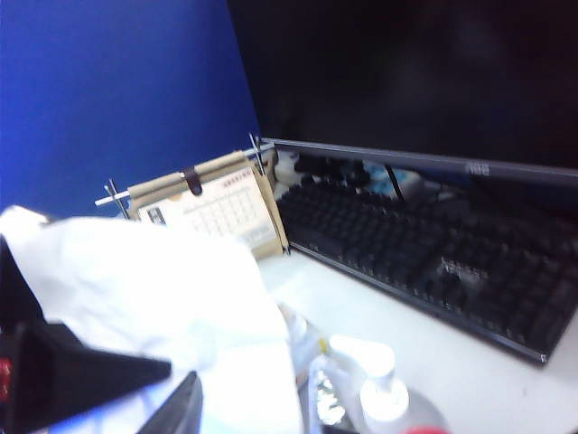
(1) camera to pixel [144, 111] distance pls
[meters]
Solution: Looks like 0.712 m.
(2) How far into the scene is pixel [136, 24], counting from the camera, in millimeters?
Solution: About 664 mm.
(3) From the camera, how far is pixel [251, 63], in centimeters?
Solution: Roughly 54.1 cm from the viewpoint.
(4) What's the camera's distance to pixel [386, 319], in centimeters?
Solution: Close to 46.7 cm.
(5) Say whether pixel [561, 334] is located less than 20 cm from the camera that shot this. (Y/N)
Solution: N.
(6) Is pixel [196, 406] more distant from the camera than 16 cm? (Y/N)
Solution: N.
